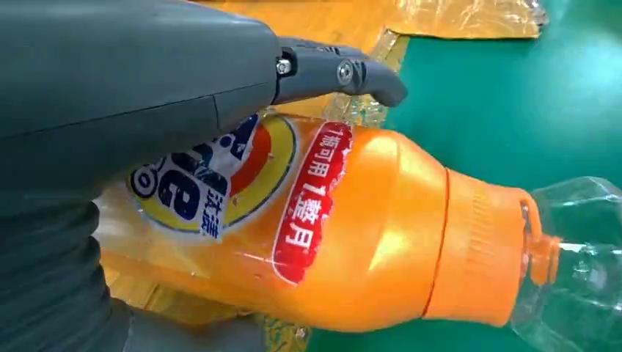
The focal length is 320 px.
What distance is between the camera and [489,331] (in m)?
0.12

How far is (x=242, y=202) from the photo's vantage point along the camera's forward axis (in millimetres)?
106

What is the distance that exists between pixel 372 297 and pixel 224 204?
56mm

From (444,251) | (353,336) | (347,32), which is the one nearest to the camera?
(444,251)

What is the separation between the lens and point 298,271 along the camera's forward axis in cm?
9.8

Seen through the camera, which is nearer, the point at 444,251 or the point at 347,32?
the point at 444,251

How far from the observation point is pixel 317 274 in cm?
9.6

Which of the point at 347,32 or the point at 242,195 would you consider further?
the point at 347,32

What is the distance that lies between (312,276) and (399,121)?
5.28 inches

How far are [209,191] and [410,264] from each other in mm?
70

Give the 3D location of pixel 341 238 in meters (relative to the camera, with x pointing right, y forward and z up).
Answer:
(0.008, 0.096, -0.019)

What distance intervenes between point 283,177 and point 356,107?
12.0 centimetres

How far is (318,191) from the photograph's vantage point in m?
0.10

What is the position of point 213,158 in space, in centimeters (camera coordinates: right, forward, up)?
(-3.6, 10.9, 0.7)

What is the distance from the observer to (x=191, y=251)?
0.363ft

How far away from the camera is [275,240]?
3.95 inches

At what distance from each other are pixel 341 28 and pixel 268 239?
23.4 centimetres

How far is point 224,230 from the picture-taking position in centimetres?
10.6

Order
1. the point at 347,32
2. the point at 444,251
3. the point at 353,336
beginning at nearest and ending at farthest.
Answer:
the point at 444,251 → the point at 353,336 → the point at 347,32

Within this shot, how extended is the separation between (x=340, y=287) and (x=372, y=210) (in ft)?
0.08

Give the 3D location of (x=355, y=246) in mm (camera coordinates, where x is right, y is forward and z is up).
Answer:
(12, 95, -21)

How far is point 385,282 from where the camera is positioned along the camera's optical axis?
9.4 centimetres
